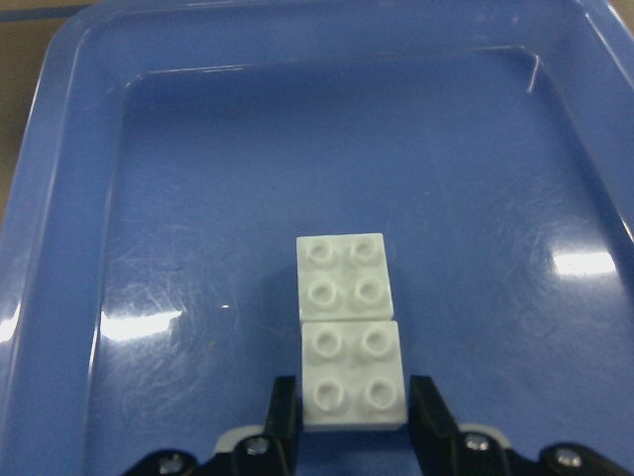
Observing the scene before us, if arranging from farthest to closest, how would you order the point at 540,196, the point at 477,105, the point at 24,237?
the point at 477,105, the point at 540,196, the point at 24,237

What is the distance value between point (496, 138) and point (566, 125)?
36 mm

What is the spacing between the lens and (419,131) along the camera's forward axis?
0.217 metres

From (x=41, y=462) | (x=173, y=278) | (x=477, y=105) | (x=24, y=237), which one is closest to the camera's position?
(x=41, y=462)

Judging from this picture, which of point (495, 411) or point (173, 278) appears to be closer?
point (495, 411)

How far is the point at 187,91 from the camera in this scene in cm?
22.6

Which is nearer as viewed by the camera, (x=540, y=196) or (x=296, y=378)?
(x=296, y=378)

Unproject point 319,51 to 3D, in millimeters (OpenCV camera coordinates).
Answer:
(1, -96, 234)

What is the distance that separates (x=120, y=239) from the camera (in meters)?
0.186

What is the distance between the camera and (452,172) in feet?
0.677

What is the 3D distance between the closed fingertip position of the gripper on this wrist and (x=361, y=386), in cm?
2.0

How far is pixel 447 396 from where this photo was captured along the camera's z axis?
160 millimetres

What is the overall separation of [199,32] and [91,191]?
94mm

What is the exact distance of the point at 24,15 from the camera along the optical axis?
253 mm

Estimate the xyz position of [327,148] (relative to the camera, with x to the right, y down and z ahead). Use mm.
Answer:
(4, -42, 212)

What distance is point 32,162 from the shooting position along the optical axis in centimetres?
17.2

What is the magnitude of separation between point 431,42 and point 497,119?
0.054 m

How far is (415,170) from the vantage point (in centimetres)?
20.7

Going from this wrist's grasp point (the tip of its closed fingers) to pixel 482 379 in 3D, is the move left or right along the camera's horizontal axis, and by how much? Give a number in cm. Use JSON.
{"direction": "right", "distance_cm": 4.6}

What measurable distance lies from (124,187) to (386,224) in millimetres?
113

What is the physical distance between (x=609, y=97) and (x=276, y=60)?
0.516ft

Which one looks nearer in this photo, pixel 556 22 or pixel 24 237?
pixel 24 237

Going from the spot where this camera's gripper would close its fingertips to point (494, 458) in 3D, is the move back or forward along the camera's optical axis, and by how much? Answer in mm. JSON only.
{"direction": "back", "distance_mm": 54}

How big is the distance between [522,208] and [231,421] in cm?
14.5

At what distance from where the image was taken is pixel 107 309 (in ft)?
0.563

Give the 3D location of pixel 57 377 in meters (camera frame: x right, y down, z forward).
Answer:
(-0.082, 0.043, 0.145)

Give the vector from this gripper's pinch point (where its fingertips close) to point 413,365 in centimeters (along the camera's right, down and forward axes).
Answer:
(2.2, -1.3, 0.5)
